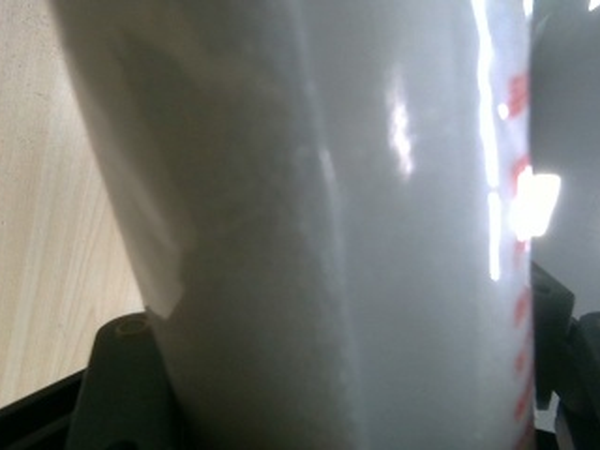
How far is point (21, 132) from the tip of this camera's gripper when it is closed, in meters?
0.168

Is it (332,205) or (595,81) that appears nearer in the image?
(332,205)

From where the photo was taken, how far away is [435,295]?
5.6 cm

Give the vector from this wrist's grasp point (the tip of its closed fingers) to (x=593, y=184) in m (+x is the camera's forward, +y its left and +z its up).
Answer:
(1.516, -1.191, 0.172)

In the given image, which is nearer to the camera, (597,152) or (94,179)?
(94,179)

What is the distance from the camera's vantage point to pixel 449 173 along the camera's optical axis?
52mm

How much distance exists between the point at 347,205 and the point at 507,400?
4.2 cm

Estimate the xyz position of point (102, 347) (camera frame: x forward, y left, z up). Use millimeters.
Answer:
(70, 34, -21)

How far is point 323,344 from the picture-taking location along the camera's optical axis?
5.4 cm

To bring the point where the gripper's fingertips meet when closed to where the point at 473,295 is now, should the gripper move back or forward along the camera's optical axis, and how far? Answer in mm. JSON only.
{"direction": "back", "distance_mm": 55}

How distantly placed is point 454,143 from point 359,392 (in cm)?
3.6

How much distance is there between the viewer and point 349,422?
0.058m

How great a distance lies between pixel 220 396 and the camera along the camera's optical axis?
59 mm

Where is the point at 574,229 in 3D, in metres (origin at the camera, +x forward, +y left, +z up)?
(1.671, -1.154, -0.020)

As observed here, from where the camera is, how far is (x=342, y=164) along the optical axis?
0.159 feet

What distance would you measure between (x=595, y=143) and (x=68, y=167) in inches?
77.06

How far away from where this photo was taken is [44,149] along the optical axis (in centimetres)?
20.5

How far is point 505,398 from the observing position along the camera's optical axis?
63 mm

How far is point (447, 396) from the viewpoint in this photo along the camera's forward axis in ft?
0.195

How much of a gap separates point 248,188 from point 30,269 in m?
0.220

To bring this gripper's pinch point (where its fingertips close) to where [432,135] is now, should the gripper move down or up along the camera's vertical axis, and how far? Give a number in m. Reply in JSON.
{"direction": "up", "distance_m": 0.017}

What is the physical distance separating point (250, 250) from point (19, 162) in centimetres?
19.3

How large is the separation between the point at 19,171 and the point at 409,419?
0.684 feet

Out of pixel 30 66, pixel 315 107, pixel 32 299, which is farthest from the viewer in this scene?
pixel 32 299

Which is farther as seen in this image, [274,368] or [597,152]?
[597,152]

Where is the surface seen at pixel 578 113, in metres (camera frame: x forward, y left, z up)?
(1.651, -1.157, 0.464)

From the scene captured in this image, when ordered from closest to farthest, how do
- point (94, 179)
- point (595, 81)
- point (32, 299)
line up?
point (32, 299)
point (94, 179)
point (595, 81)
